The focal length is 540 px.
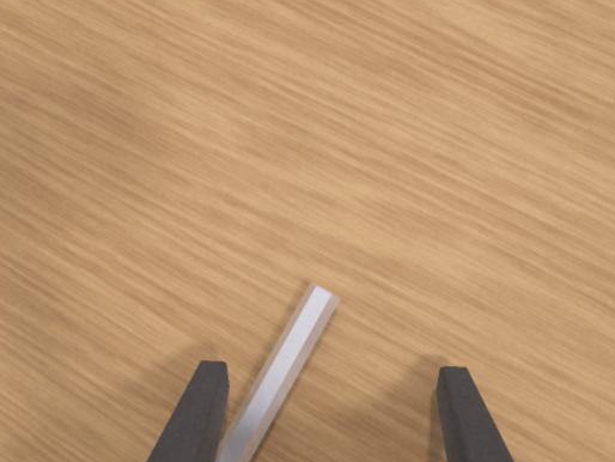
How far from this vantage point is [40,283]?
0.158m

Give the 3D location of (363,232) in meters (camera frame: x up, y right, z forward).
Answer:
(-0.001, 0.015, 0.149)

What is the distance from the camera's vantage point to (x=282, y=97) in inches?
6.24

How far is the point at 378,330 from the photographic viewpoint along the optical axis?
144 mm

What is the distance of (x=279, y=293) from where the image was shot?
0.149 metres

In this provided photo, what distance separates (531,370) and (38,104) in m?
0.163

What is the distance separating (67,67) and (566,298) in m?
0.161

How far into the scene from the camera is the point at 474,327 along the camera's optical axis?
0.463ft

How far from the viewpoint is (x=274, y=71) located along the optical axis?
0.160 metres

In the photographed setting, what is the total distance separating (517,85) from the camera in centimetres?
15.1

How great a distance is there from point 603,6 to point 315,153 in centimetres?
9.2

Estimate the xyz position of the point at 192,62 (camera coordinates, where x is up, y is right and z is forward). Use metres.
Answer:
(0.051, -0.035, 0.164)

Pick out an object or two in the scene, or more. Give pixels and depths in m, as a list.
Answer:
- hex key (267, 397): 0.137 m

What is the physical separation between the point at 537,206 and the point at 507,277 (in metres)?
0.021

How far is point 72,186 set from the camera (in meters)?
0.162
